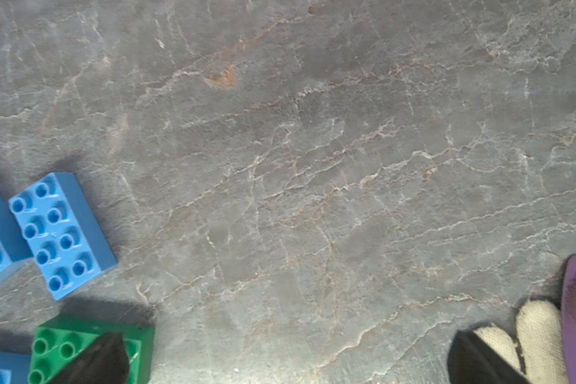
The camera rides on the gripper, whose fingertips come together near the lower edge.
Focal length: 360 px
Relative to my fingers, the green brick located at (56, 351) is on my left.
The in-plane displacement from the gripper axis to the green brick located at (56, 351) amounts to 5.2 inches left and 4.0 inches down.
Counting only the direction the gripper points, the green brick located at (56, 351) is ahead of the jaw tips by 2.9 inches.
